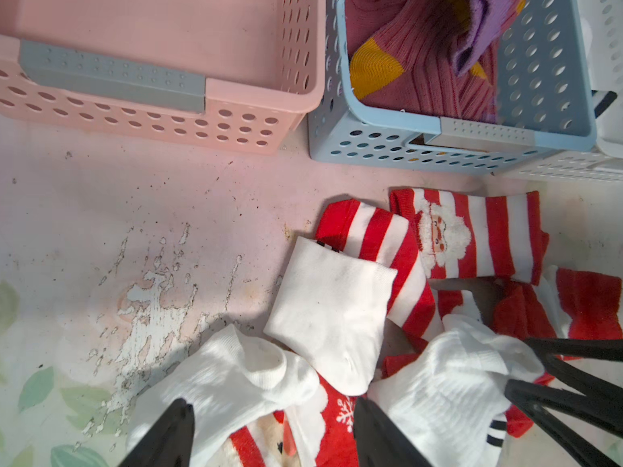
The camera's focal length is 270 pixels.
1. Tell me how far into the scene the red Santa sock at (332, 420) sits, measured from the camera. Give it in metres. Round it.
Somewhere near 0.19 metres.
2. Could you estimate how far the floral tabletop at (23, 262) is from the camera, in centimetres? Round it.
That's 15 centimetres.
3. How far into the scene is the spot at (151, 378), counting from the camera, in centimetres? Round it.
That's 17 centimetres.
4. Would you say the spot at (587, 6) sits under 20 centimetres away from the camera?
no
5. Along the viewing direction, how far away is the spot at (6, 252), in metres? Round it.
0.15 metres or so.
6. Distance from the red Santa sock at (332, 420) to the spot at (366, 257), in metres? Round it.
Looks like 0.12 metres.
